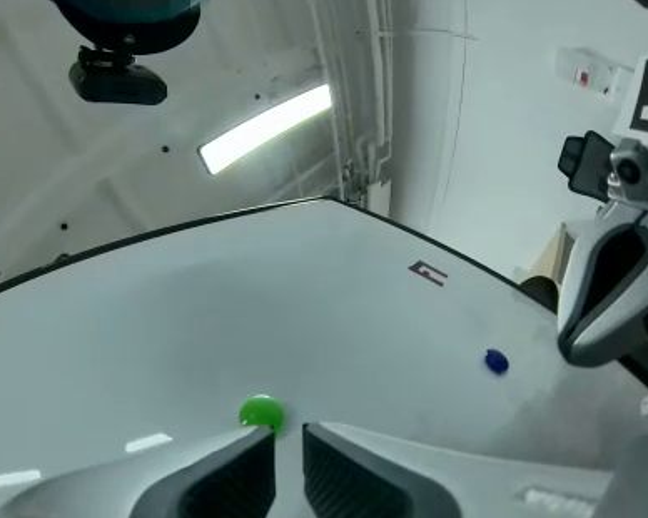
Say whether the spot at x=194, y=166 sits closer to the lens than the green magnet at pixel x=259, y=413 does.

no

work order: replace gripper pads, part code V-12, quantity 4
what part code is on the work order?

the part code is V-12.

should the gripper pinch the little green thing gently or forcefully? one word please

gently

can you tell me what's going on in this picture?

a robot gripper is over a white surface with a few small colored items on it, with another robot arm off to the right and a bright light fixture in the background.

Are the camera and the spot at x=425, y=89 separated by more than 5m?

no

I want the one farther from the camera, the spot at x=460, y=208 or the spot at x=473, y=156. Use a full sentence.

Of the spot at x=460, y=208 and the spot at x=473, y=156, the camera is farther from the spot at x=460, y=208.

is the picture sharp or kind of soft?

it's a bit soft and grainy, without much fine detail.

